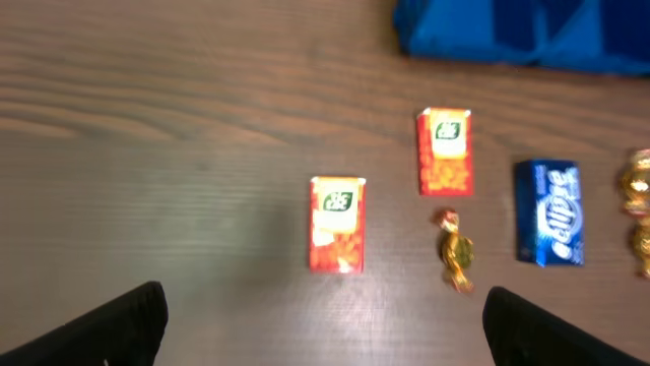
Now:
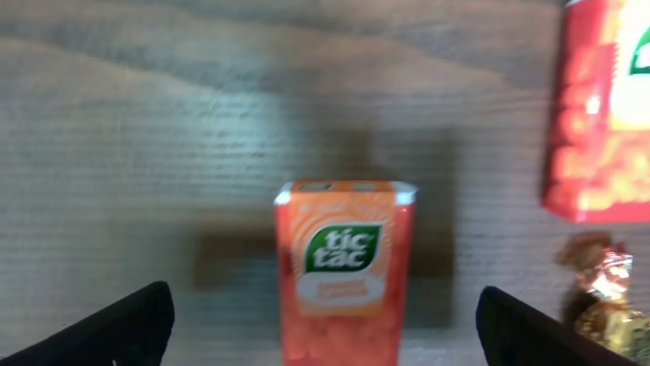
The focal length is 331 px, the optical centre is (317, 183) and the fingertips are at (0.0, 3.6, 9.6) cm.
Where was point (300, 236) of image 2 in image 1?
[320, 195]
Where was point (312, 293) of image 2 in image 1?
[326, 220]
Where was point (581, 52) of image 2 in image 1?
[421, 132]
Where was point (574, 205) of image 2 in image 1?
[427, 189]
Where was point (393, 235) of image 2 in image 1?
[358, 196]
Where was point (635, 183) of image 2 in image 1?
[449, 180]
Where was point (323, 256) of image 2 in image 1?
[330, 204]
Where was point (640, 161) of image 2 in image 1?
[449, 171]
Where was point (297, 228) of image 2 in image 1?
[319, 192]
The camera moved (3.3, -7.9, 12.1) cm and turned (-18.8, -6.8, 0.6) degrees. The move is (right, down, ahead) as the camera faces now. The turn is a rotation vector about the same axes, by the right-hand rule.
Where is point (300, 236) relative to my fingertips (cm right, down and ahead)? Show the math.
Same point in image 1: (320, 195)
Lens distortion: small
Without the rotation = (320, 195) rotated by (18.8, 6.8, -0.6) degrees = (360, 83)
Shift in y = 83 − 236 = -153 px
Pixels from centre = 83 − 183 = -100 px
Depth = (focal length × move down − pixels from centre × move ahead) / shift = (331 × (-7.9) − (-100) × 12.1) / (-153) = (-2614.9 − (-1210)) / (-153) = -1404.9 / (-153) = 9.2 cm
Right of the camera = (x − centre x) × depth / focal length = (300 − 317) × 9.2 / 331 = -0.5 cm
Down from the camera = (y − centre y) × depth / focal length = (236 − 183) × 9.2 / 331 = 1.5 cm
Offset = (right, down, depth) − fingertips = (-0.5, 1.5, 9.2) − (0.0, 3.6, 9.6) = (-0.5, -2.1, -0.4) cm
Between the fingers? no
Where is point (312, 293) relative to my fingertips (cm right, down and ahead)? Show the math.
Same point in image 1: (326, 220)
Lens distortion: small
Without the rotation = (326, 220) rotated by (18.8, 6.8, -0.6) degrees = (366, 109)
Shift in y = 109 − 293 = -184 px
Pixels from centre = 109 − 183 = -74 px
Depth = (focal length × move down − pixels from centre × move ahead) / shift = (331 × (-7.9) − (-74) × 12.1) / (-184) = (-2614.9 − (-895.4)) / (-184) = -1719.5 / (-184) = 9.3 cm
Right of the camera = (x − centre x) × depth / focal length = (312 − 317) × 9.3 / 331 = -0.1 cm
Down from the camera = (y − centre y) × depth / focal length = (293 − 183) × 9.3 / 331 = 3.1 cm
Offset = (right, down, depth) − fingertips = (-0.1, 3.1, 9.3) − (0.0, 3.6, 9.6) = (-0.1, -0.5, -0.3) cm
Between the fingers? yes
